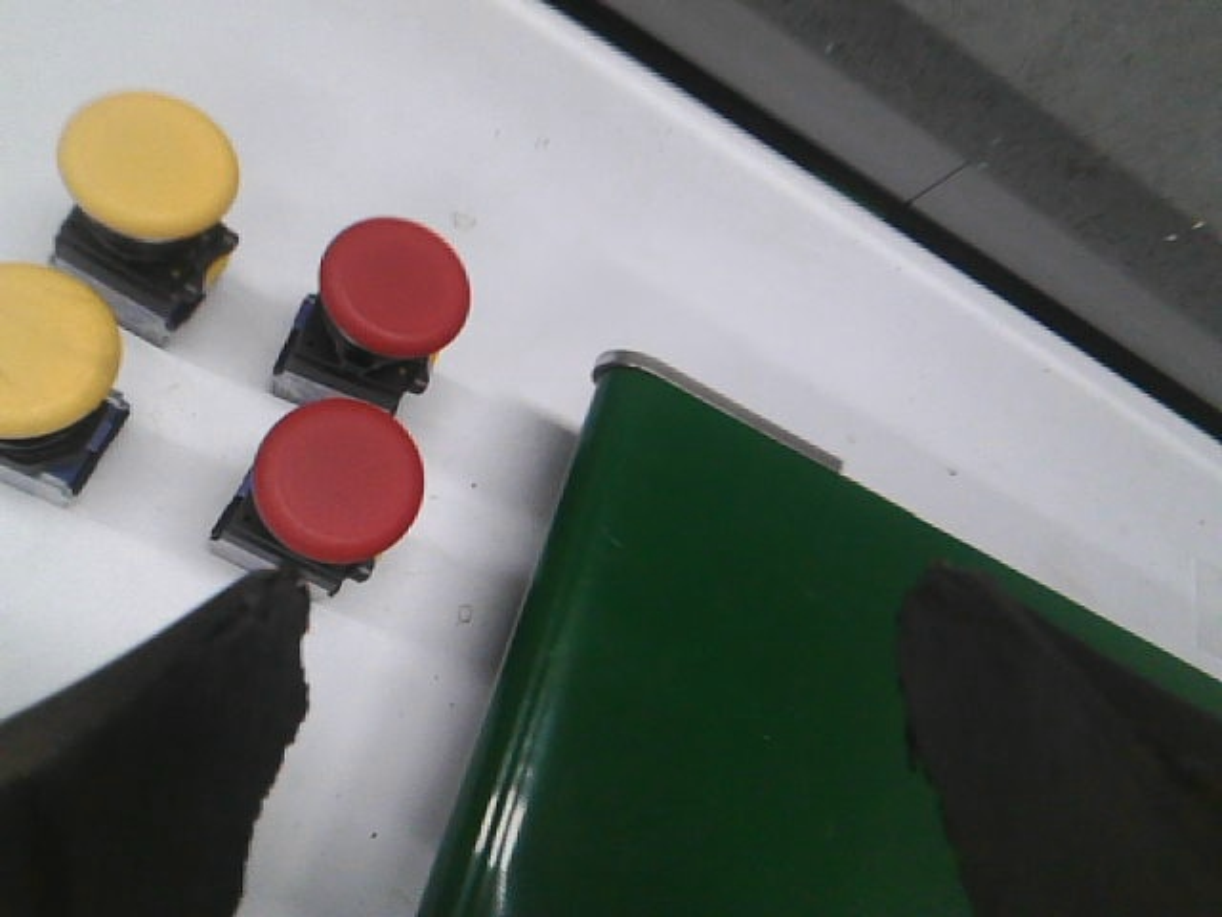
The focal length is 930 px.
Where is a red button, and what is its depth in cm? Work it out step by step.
Position in the image: (337, 467)
Edges: (252, 481), (422, 481)
Size in pixels = 422 − 252 = 170 px
Real size ≈ 3.7 cm
Depth = focal length × real size ÷ size in pixels = 930 × 3.7 ÷ 170 = 20.2 cm
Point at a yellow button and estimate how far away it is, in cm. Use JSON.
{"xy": [146, 161], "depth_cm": 21.7}
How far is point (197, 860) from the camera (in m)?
0.084
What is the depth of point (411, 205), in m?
0.328
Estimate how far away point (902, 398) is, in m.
0.409
